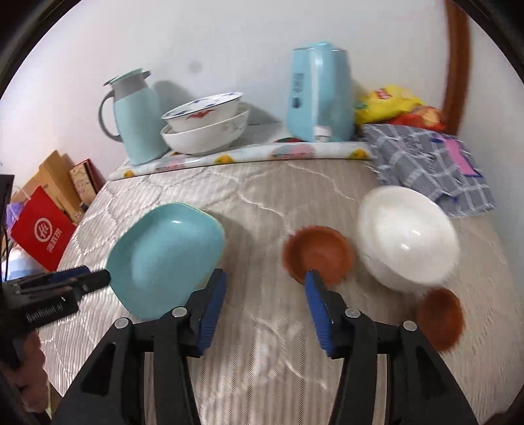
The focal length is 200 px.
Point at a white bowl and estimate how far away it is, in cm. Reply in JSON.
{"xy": [406, 241], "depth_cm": 19.7}
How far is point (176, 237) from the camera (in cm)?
24.6
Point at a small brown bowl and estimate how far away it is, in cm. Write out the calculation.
Location: (317, 255)
Endpoints: (282, 251), (355, 260)
Size in pixels = √((355 - 282)² + (260 - 251)²) = 74 px
Physical size ≈ 7.5 cm
Depth = focal length · physical size / size in pixels = 200 · 7.5 / 74 = 20.3 cm
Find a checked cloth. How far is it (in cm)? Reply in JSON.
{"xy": [426, 166], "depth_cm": 25.4}
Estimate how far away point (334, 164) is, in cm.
33.4
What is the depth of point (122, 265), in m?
0.209
